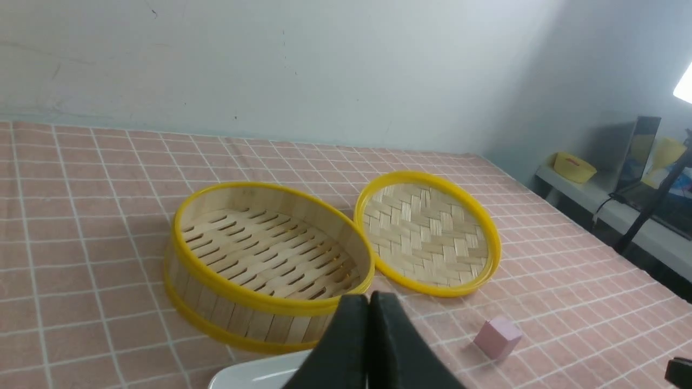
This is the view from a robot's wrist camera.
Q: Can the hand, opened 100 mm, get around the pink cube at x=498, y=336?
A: yes
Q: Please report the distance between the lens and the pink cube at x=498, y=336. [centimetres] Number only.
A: 57.5
